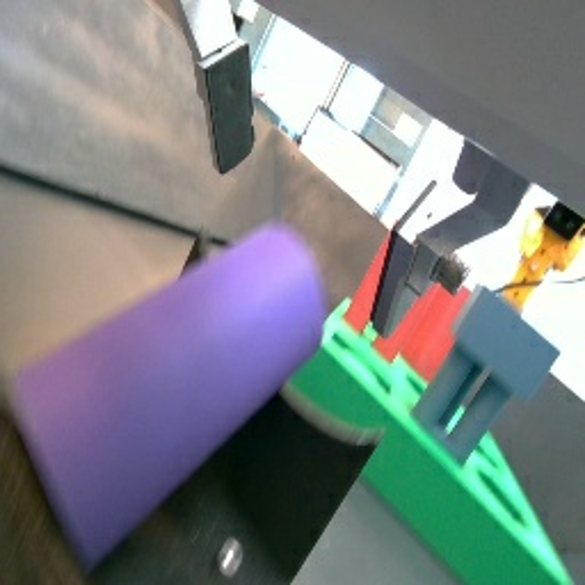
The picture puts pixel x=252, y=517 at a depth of 0.169 metres.
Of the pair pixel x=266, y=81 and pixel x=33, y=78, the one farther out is pixel x=266, y=81.
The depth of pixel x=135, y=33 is 0.395 metres.
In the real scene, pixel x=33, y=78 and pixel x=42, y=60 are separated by 0.018 metres, point to point.
